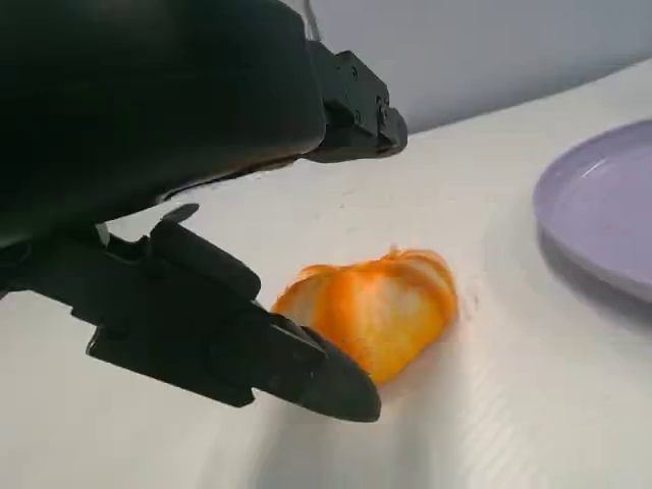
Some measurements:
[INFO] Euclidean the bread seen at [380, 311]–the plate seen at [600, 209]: 17.7 centimeters
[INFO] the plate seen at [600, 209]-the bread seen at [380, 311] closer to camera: the bread
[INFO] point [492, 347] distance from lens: 21.3 centimeters
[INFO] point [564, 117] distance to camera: 41.1 centimeters
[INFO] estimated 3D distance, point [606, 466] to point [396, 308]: 10.3 centimeters
